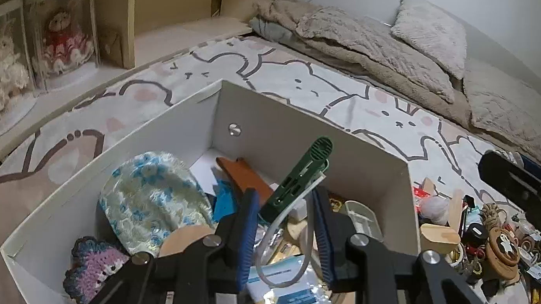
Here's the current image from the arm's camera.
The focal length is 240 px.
Nudge the dark green clip a little rightward in the picture: are the blue-and-white crocheted hat and the dark green clip then closer together or further apart?
Further apart

Which direction, right or left as seen in the image, should the dark green clip be nudged to get it farther from the blue-and-white crocheted hat?
Right

